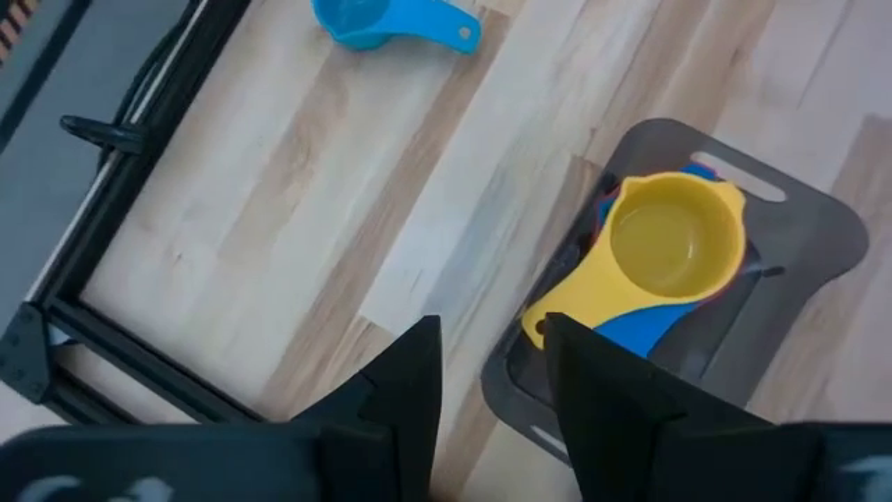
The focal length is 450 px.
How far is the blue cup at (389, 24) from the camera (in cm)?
35.7
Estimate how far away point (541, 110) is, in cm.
35.3
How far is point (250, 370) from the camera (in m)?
0.354
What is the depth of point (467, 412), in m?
0.328
